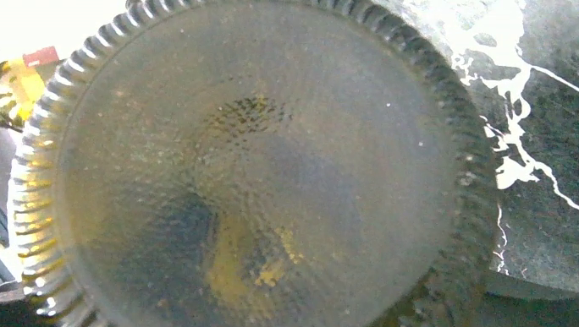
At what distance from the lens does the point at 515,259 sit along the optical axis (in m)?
0.15

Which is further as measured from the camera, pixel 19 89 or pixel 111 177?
pixel 19 89

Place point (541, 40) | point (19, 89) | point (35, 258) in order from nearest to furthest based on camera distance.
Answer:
point (35, 258)
point (541, 40)
point (19, 89)

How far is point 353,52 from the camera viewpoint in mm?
73

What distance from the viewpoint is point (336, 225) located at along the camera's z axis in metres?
0.07

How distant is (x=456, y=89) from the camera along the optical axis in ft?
0.24

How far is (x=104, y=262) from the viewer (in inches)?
2.43

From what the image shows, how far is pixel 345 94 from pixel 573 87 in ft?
0.27

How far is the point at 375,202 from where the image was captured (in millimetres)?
68

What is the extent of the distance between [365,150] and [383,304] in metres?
0.03

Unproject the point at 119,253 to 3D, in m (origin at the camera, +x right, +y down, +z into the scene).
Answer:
(-0.030, 0.016, 0.063)

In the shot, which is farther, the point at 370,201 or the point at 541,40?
the point at 541,40

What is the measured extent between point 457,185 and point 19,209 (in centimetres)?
7.8

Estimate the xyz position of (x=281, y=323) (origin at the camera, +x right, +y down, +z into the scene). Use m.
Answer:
(-0.001, 0.027, 0.060)

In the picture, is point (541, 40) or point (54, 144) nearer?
point (54, 144)

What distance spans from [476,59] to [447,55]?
0.49 inches

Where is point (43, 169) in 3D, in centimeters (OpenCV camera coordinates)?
(-4.4, 0.1, 6.4)

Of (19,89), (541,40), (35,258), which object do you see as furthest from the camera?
(19,89)

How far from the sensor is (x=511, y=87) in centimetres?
12.6

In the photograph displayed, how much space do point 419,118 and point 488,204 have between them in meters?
0.02

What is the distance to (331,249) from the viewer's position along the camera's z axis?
0.07m

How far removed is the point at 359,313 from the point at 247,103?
1.73 inches

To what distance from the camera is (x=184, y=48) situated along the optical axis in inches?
2.87
